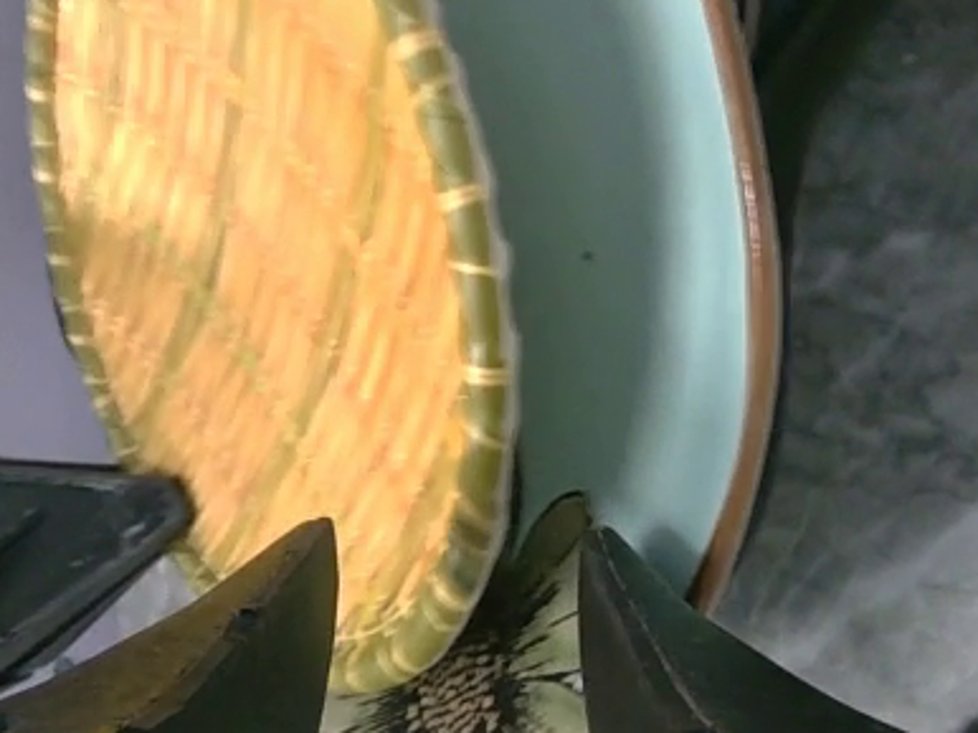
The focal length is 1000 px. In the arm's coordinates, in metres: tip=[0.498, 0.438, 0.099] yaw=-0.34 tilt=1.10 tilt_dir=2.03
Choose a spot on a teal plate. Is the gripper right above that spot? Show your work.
Teal plate: at (647, 150)
Going straight down, the gripper lands at: (473, 541)
Gap right in the image ≈ 0.024 m
Gap up in the image ≈ 0.056 m
Image right, in the arm's axes = (cos(yaw), sin(yaw)) = (cos(-0.34), sin(-0.34)) = (0.943, -0.333)
Image up, in the arm's axes = (-sin(yaw), cos(yaw)) = (0.333, 0.943)
Move = gap right × image right + gap up × image up = 0.024 × (0.943, -0.333) + 0.056 × (0.333, 0.943) = (0.041, 0.045) m
Goal = tip + move = (0.498, 0.438) + (0.041, 0.045) = (0.539, 0.483) m
Distance to move = √(0.041² + 0.045²) = 0.061 m
Lined up (within 0.02 m)? 0.061 ≥ 0.02, so no
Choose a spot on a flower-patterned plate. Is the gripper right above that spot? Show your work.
Flower-patterned plate: at (469, 713)
Going straight down, the gripper lands at: (473, 541)
Gap right in the image ≈ -0.021 m
Gap up in the image ≈ -0.042 m
Image right, in the arm's axes = (cos(yaw), sin(yaw)) = (cos(-0.34), sin(-0.34)) = (0.943, -0.333)
Image up, in the arm's axes = (-sin(yaw), cos(yaw)) = (0.333, 0.943)
Move = gap right × image right + gap up × image up = -0.021 × (0.943, -0.333) + (-0.042) × (0.333, 0.943) = (-0.034, -0.033) m
Goal = tip + move = (0.498, 0.438) + (-0.034, -0.033) = (0.464, 0.405) m
Distance to move = √((-0.034)² + (-0.033)²) = 0.047 m
Lined up (within 0.02 m)? 0.047 ≥ 0.02, so no
